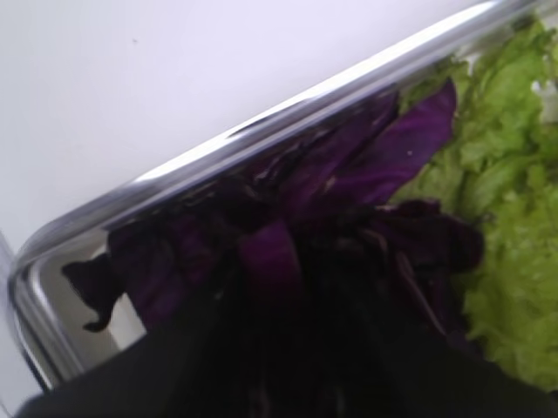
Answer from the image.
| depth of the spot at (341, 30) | 132 millimetres |
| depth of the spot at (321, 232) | 120 millimetres |
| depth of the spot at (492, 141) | 116 millimetres |
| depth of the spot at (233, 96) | 137 millimetres |
